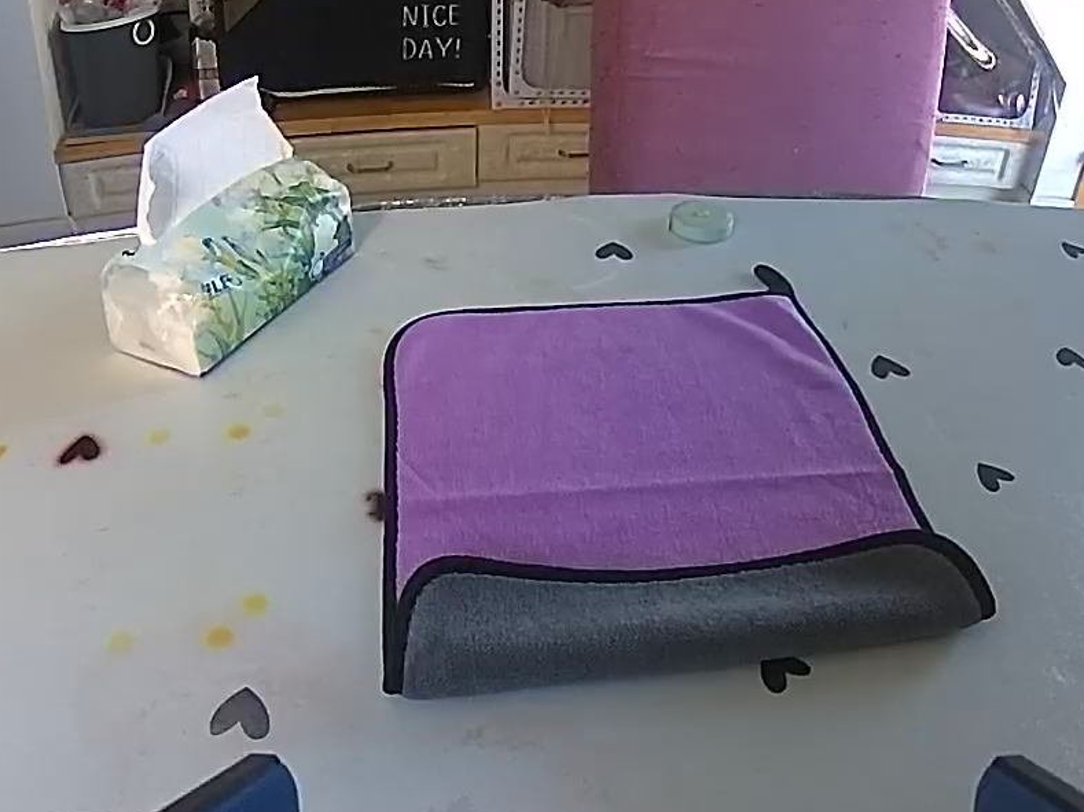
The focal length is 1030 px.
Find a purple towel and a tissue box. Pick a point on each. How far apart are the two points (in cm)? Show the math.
Purple towel: at (612, 487), depth ~ 55.9 cm
Tissue box: at (193, 294), depth ~ 57.0 cm
Offset in the image plane ~ 28.1 cm
Depth offset = 57.0 - 55.9 = 1.1 cm
Total distance = sqrt(offset in the image plane**2 + depth offset**2) = sqrt(28.1**2 + 1.1**2) = 28.1 cm
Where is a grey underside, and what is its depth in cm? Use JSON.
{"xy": [482, 629], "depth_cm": 45.9}
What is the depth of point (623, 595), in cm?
48.8
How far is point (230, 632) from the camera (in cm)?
46.8
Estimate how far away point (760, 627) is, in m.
0.484
